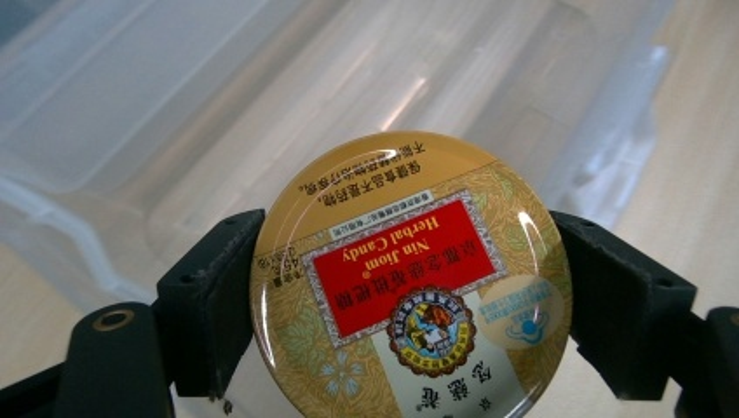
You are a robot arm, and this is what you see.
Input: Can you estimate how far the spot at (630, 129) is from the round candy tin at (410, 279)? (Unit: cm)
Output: Approximately 23.5 cm.
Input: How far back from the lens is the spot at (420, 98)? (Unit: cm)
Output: 25.2 cm, roughly.
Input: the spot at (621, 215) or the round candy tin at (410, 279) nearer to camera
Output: That would be the round candy tin at (410, 279).
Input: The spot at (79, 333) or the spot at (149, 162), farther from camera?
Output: The more distant is the spot at (149, 162).
